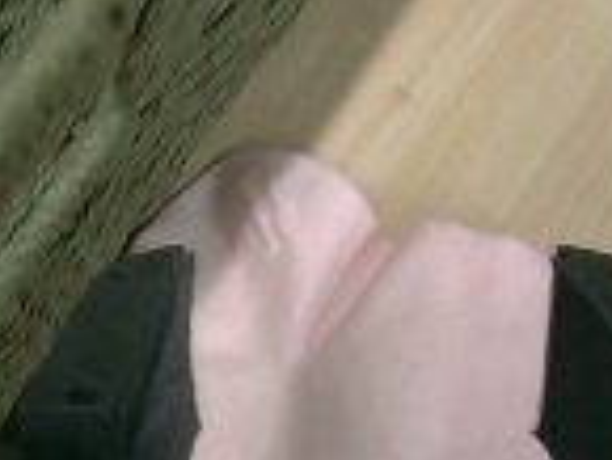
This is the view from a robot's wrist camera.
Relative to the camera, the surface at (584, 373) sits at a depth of 9.4 centimetres.
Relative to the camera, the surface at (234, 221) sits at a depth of 23.1 centimetres.
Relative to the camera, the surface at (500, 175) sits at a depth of 25.0 centimetres.
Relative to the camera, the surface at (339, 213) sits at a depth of 23.6 centimetres.
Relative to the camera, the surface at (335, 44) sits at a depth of 24.8 centimetres.
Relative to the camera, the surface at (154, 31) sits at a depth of 13.5 centimetres.
